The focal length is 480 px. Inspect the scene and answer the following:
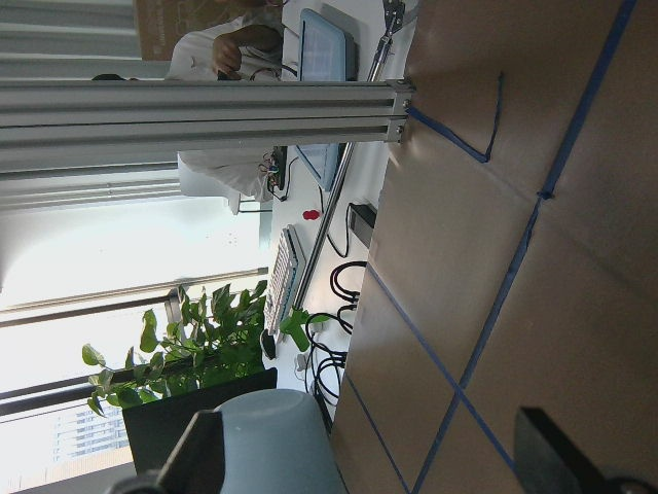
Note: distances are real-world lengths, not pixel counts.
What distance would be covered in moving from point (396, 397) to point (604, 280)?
15.57 inches

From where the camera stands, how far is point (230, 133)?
471 mm

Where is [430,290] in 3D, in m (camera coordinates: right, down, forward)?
(0.112, 0.055, 0.558)

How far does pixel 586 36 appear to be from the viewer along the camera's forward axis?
0.335 metres

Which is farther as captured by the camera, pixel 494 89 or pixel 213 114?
pixel 213 114

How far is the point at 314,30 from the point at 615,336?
2.397 ft

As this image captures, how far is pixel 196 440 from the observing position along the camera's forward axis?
4.90 inches

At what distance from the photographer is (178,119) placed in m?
0.444

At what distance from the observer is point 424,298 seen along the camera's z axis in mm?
572

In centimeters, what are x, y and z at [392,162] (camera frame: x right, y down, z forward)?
(7.2, -10.2, 59.5)

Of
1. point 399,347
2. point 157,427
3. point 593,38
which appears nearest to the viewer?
point 593,38

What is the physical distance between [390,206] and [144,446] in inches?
30.29

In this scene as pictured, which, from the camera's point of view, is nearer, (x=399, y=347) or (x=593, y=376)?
(x=593, y=376)

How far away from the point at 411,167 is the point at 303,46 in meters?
0.486

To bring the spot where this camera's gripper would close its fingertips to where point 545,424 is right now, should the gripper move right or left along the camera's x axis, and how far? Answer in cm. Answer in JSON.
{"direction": "right", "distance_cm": 4.8}

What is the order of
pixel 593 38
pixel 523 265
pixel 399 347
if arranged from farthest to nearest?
pixel 399 347
pixel 523 265
pixel 593 38

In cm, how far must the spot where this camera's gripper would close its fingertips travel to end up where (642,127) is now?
27.6

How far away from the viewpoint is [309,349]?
3.988 feet

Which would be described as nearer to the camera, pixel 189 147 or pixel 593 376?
pixel 593 376

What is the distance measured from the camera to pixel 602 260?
1.134 ft

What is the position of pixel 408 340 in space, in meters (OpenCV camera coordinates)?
(0.097, 0.126, 0.621)

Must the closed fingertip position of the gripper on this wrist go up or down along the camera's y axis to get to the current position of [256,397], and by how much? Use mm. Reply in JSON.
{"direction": "down", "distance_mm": 21}

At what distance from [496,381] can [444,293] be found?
107 mm

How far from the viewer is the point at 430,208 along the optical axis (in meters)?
0.536

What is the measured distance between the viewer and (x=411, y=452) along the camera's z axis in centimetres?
65.4

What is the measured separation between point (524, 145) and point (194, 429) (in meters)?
0.360

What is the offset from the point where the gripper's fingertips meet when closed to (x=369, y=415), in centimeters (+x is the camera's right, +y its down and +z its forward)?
(4.6, 21.8, 61.4)
